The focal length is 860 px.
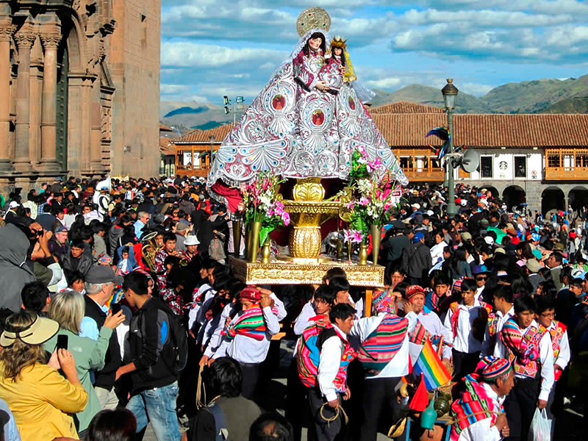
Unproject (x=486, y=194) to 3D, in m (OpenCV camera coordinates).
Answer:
(7.00, -0.95, 31.48)

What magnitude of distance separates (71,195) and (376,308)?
11717 mm

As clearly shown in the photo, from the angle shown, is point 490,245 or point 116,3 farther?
point 116,3

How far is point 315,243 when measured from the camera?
1015 cm

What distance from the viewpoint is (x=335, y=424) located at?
659cm

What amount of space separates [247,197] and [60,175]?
63.2ft

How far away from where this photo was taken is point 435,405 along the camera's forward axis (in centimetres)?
655

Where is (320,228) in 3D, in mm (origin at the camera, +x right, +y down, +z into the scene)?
(350, 110, 11258)

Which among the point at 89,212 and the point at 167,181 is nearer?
the point at 89,212

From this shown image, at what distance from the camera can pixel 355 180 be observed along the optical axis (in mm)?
10141

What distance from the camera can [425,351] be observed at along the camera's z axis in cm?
713

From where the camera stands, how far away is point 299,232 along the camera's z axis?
33.3ft

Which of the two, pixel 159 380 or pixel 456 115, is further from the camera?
pixel 456 115

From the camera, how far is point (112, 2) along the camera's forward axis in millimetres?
33625

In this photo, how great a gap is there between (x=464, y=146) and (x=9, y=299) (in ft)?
193

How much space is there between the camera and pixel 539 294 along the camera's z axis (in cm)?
910

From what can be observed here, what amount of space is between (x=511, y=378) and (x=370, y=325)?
1.13 metres

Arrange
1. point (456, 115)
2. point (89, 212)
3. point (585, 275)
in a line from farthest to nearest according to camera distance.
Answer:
point (456, 115)
point (89, 212)
point (585, 275)

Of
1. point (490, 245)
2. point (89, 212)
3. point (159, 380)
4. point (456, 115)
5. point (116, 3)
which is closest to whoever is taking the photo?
point (159, 380)

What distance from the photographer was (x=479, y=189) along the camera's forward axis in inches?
1667

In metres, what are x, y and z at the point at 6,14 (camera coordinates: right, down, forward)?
(-8.18, -5.86, 24.56)

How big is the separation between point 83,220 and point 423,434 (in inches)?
362

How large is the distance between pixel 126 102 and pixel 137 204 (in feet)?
64.4
